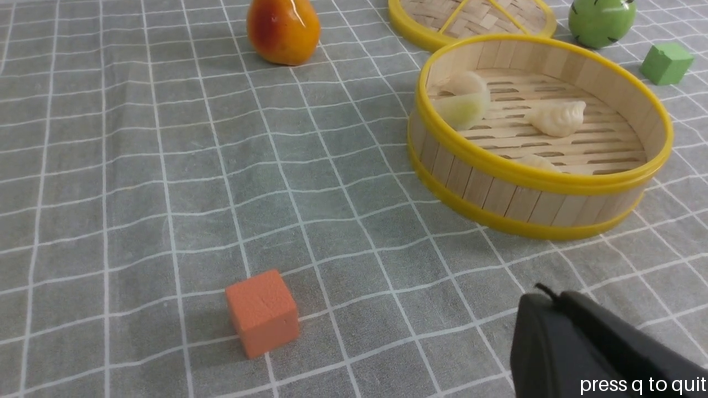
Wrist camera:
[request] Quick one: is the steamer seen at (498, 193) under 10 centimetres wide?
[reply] Nope.
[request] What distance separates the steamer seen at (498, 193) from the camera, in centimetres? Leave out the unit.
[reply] 38.8
